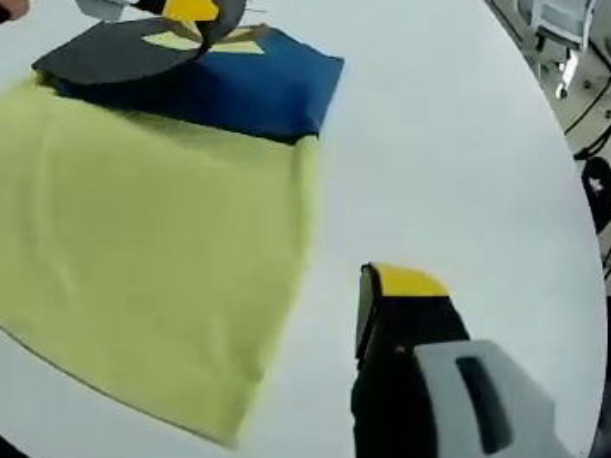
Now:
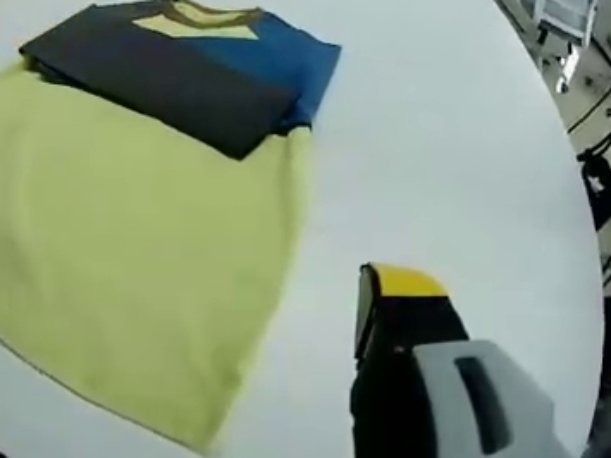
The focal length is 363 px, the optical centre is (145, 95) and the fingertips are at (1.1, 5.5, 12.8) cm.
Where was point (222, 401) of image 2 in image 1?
[244, 396]
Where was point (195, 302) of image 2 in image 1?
[212, 302]
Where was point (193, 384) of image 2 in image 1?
[213, 380]
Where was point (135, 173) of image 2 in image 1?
[150, 180]
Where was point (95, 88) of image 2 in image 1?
[108, 102]
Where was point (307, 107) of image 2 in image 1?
[313, 117]
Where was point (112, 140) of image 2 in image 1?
[127, 150]
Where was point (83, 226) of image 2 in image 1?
[102, 231]
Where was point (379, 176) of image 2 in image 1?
[383, 181]
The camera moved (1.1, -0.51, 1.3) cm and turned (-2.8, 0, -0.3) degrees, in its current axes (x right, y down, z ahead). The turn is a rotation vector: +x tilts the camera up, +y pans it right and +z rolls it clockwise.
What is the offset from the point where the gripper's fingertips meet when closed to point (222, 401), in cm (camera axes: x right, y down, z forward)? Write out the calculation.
In image 1: (244, 396)
Lens distortion: too large to triangulate
Estimated depth ≈ 13.4 cm
Right of the camera ≈ 4.0 cm
Down from the camera ≈ 15.7 cm
From the fingertips = (right, down, depth) − fingertips = (4.0, 15.7, 13.4) − (1.1, 5.5, 12.8) = (2.9, 10.2, 0.6) cm
Between the fingers? no
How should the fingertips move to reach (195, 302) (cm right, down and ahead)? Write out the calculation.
In image 1: (212, 302)
Lens distortion: noticeable, but triangulation still works here
Corrected for the turn = (212, 302) rotated by (2.8, 0, 0.3) degrees = (209, 279)
Shift in y = 279 − 302 = -23 px
Pixels from centre = 279 − 95 = 184 px
Depth = (focal length × move down − pixels from centre × move ahead) ÷ shift = (363 × (-0.51) − 184 × 1.3) ÷ (-23) = (-185.13 − 239.2) ÷ (-23) = -424.33 ÷ (-23) = 18.4 cm
Right of the camera ≈ 2.9 cm
Down from the camera ≈ 11.9 cm
From the fingertips = (right, down, depth) − fingertips = (2.9, 11.9, 18.4) − (1.1, 5.5, 12.8) = (1.8, 6.4, 5.6) cm
Between the fingers? no
